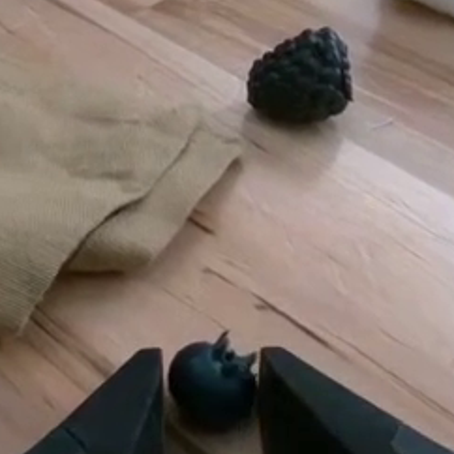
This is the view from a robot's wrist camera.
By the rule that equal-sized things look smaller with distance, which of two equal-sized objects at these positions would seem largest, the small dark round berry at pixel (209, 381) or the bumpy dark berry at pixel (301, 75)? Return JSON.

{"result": "the small dark round berry"}

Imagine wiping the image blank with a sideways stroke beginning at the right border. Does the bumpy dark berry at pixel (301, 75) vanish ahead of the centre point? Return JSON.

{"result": "yes"}

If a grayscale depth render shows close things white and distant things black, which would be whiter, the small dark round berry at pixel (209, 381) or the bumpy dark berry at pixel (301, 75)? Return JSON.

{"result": "the small dark round berry"}

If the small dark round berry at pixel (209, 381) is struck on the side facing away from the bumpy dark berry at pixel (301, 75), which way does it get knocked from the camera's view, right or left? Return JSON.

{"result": "right"}

